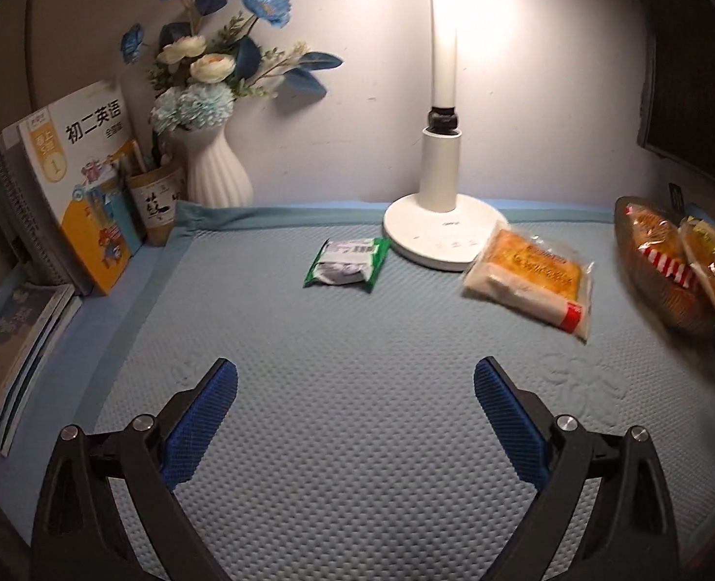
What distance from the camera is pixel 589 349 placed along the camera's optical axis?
203 mm

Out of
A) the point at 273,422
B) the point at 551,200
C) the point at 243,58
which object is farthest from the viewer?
the point at 551,200

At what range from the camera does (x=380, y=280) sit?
29.1cm

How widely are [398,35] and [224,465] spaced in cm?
47.4

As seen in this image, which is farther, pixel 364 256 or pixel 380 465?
pixel 364 256

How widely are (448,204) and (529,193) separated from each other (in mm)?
190

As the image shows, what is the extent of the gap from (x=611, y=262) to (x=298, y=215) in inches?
16.39

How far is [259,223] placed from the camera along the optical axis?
370mm

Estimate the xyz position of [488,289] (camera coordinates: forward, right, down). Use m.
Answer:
(0.254, 0.118, 0.000)

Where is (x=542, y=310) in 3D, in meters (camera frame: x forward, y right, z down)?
(0.230, 0.164, 0.019)

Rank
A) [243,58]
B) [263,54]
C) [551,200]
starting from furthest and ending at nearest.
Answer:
[551,200], [263,54], [243,58]

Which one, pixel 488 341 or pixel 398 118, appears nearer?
pixel 488 341

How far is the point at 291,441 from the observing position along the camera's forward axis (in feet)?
0.59

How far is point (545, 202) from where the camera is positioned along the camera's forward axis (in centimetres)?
41.1

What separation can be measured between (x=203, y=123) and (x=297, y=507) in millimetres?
361

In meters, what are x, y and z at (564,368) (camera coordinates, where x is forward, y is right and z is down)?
(0.196, 0.167, 0.065)

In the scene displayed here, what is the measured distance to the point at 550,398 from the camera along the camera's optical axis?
0.591ft

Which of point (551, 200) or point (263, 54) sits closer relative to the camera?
point (263, 54)

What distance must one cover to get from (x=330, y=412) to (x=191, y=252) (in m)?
0.28

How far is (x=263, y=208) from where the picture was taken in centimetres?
37.2

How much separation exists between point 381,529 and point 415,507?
24 mm

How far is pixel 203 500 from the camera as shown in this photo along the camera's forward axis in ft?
0.47

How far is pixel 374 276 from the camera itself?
27.8cm
